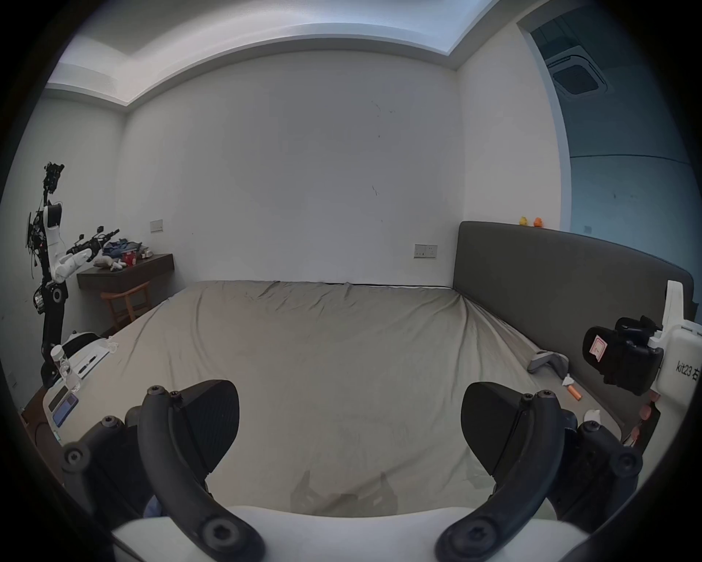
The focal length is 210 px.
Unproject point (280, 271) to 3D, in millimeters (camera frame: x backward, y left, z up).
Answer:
(-1412, 499, 76)

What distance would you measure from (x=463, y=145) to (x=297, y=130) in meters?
1.202

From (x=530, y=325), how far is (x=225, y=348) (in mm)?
1267

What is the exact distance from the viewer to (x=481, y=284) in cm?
109.7

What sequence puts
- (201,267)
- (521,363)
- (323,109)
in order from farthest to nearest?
(201,267) > (323,109) > (521,363)

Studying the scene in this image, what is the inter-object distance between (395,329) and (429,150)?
4.062 feet

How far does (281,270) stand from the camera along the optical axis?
4.629 ft

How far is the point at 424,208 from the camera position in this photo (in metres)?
1.337

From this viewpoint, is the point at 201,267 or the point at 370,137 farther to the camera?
the point at 201,267

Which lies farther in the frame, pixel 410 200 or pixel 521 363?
pixel 410 200

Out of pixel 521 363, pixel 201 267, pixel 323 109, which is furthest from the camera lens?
pixel 201 267

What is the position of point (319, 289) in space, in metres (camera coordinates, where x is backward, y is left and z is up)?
(-1.313, 0.206, -0.045)

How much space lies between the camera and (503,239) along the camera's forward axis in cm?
88.1

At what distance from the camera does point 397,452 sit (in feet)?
1.122

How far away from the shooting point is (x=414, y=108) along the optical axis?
1104 mm

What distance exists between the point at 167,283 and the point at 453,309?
2196 mm

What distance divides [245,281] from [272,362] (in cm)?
95.1

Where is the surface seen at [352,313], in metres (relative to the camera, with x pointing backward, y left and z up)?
(-1.004, -0.004, -0.154)

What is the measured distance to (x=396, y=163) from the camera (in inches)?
48.70

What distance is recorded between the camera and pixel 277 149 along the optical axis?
1158mm

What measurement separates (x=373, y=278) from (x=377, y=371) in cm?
91.2

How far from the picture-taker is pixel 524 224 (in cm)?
75.9
